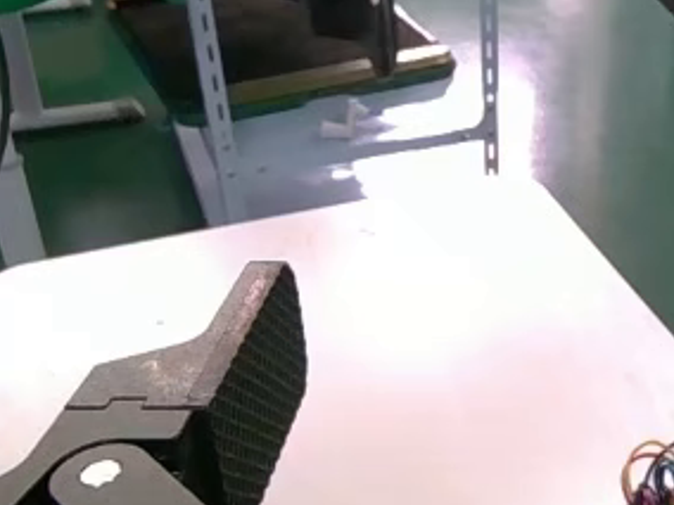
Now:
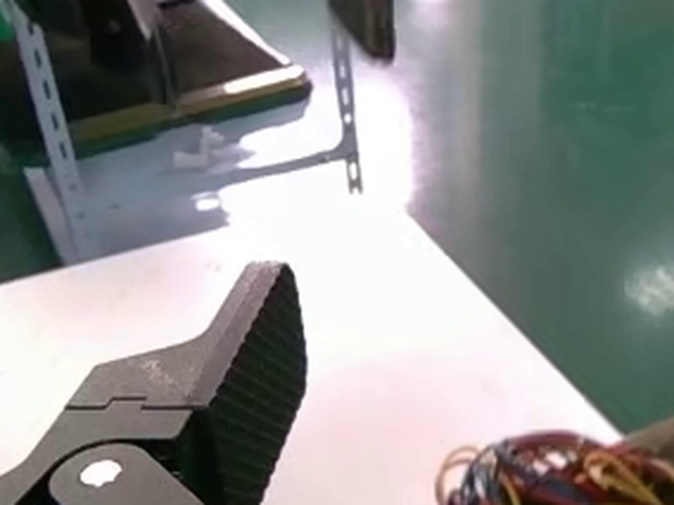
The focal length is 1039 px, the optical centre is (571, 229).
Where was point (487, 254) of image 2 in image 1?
[616, 244]
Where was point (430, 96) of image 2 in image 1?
[563, 81]
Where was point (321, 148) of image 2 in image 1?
[461, 126]
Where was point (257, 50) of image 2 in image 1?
[405, 27]
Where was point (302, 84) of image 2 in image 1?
[446, 62]
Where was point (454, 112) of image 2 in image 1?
[586, 99]
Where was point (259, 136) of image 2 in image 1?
[401, 110]
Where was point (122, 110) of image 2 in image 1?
[275, 76]
